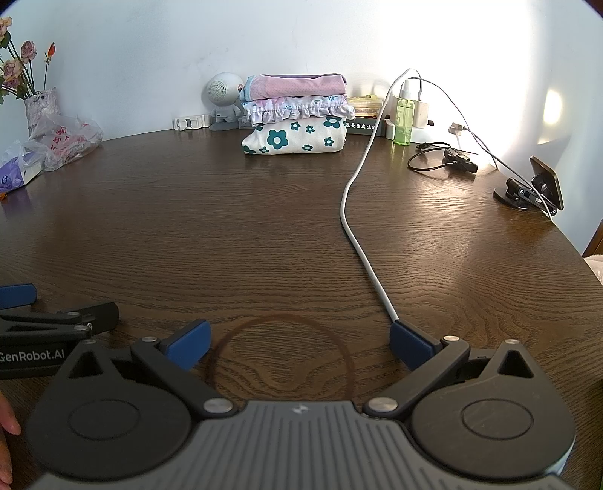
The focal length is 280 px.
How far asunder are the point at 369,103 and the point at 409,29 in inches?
8.33

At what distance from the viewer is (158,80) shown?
556 mm

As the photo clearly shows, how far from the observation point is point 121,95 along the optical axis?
576 mm

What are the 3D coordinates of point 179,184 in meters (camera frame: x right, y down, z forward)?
(-0.159, -0.096, 0.329)

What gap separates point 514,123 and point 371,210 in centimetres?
59.6

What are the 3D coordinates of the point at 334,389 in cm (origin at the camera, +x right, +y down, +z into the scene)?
(1.6, 6.7, 13.3)

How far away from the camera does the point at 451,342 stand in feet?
0.291

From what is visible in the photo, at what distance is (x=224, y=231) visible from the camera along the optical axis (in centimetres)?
24.3

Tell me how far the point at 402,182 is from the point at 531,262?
188mm

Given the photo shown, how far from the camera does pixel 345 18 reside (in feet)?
1.427

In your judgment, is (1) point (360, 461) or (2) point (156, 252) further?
(2) point (156, 252)

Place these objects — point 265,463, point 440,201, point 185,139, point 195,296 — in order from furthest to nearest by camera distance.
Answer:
1. point 185,139
2. point 440,201
3. point 195,296
4. point 265,463

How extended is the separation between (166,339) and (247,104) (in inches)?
14.24

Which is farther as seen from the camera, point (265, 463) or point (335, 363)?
point (335, 363)

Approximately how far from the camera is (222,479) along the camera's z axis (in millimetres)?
35

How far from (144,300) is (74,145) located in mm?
664

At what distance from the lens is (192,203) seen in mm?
286

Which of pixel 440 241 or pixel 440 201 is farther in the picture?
pixel 440 201

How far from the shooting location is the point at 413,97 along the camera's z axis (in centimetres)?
44.5

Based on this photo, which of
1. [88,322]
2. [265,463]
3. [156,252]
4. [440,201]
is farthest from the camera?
[440,201]

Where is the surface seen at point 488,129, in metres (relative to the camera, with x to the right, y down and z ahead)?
(0.460, -0.321, 0.528)

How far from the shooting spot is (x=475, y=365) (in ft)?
0.258

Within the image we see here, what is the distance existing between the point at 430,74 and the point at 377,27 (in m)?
0.158
